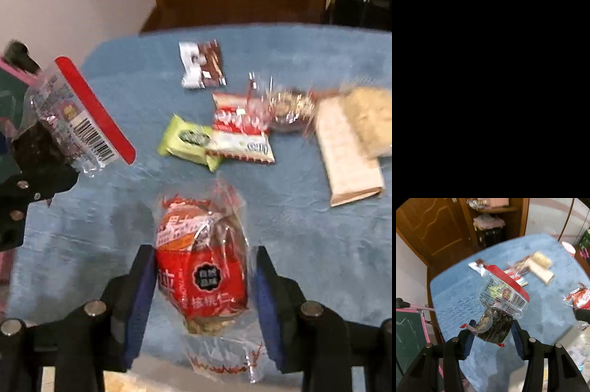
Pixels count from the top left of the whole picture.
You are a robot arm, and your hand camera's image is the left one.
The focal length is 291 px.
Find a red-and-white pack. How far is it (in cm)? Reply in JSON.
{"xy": [242, 131], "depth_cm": 29.9}
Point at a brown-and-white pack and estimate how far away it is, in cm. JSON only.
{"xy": [201, 65], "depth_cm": 36.1}
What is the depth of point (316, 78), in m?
0.317
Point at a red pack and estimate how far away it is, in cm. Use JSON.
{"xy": [201, 269], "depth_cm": 10.4}
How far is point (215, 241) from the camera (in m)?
0.108
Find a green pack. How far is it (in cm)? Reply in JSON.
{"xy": [190, 141], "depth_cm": 31.6}
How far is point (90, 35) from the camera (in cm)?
106.4
